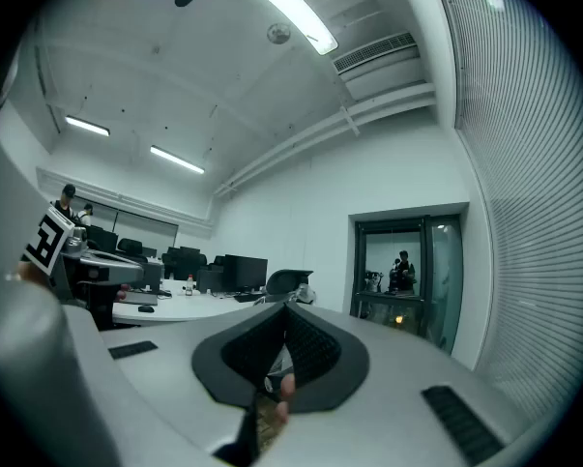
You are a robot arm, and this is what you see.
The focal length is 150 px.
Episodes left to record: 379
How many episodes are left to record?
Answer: There are 379 episodes left to record.
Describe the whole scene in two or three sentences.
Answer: The view is a wide-angle look into a white-walled office with desks, monitors and chairs, lit by long ceiling lights. A gripper fills the foreground, a ribbed translucent panel runs along the right, and a dark-framed window or door is set in the far wall. A couple of people are visible at the left, and another figure can be seen through the glass.
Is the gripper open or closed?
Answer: The gripper looks closed or nearly closed, with its dark fingers meeting at the tips.
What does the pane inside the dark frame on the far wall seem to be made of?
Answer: Clear glass
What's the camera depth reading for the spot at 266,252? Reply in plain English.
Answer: It's about 2.30 m away.
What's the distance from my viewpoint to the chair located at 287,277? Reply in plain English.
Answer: Depth: 0.84 m.
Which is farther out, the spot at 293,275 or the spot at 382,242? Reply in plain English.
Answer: My answer is the spot at 382,242.
